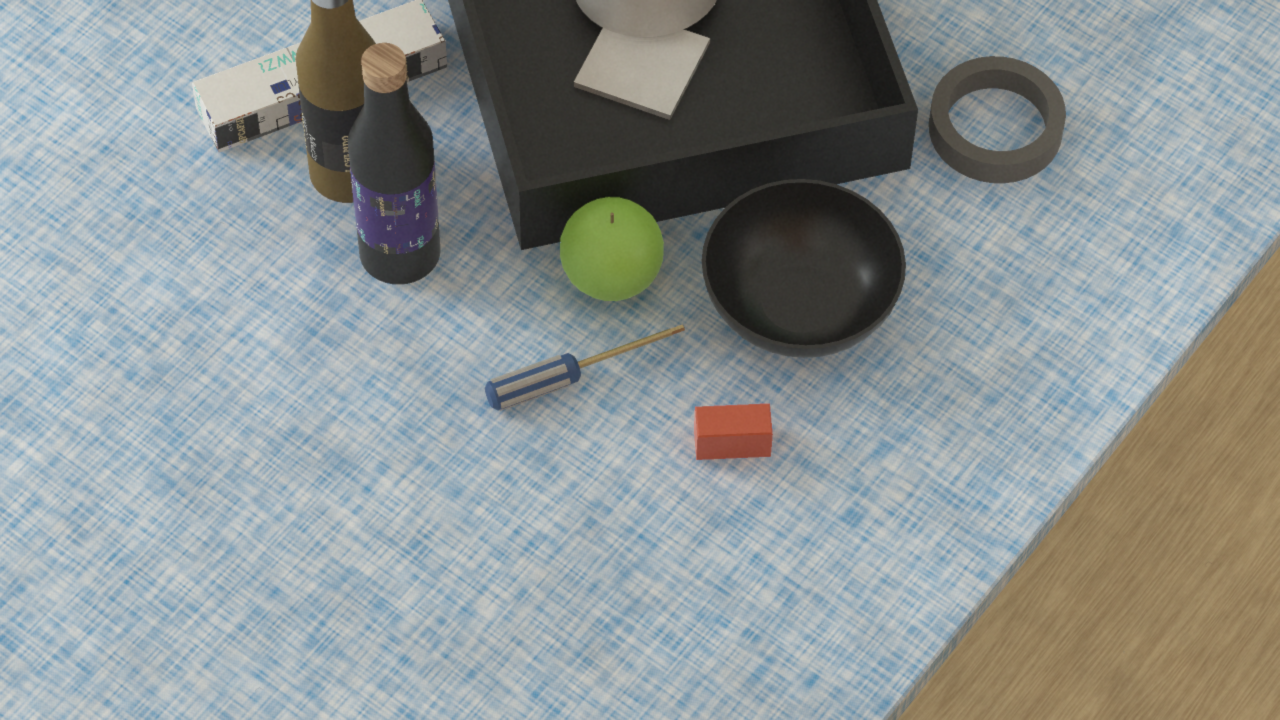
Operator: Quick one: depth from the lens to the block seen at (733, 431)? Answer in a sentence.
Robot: That's 2.41 m.
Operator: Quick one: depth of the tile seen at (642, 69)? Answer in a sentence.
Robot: That's 2.61 m.
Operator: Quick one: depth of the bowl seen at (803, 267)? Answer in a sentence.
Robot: That's 2.52 m.
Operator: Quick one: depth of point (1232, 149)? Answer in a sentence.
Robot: That's 2.59 m.
